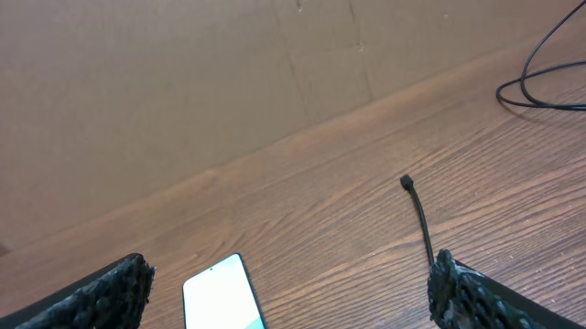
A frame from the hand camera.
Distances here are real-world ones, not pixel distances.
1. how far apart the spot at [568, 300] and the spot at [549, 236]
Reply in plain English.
The real-world distance between the spot at [568, 300] and the spot at [549, 236] is approximately 6.3 centimetres.
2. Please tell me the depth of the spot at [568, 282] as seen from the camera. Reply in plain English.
The spot at [568, 282] has a depth from the camera of 22.3 centimetres.
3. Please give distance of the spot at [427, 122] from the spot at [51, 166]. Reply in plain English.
In the real scene, the spot at [427, 122] and the spot at [51, 166] are separated by 68.6 centimetres, point to point.
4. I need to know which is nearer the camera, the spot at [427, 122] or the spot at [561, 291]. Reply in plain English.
Of the spot at [561, 291] and the spot at [427, 122], the one nearer the lens is the spot at [561, 291].
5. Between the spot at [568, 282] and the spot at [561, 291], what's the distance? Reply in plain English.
As the crow flies, the spot at [568, 282] to the spot at [561, 291] is 1.0 centimetres.
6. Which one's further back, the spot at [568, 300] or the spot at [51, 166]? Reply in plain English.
As for the spot at [568, 300] and the spot at [51, 166], the farther away is the spot at [51, 166].
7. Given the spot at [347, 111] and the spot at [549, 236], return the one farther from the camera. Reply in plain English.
Of the pair the spot at [347, 111] and the spot at [549, 236], the one farther out is the spot at [347, 111].
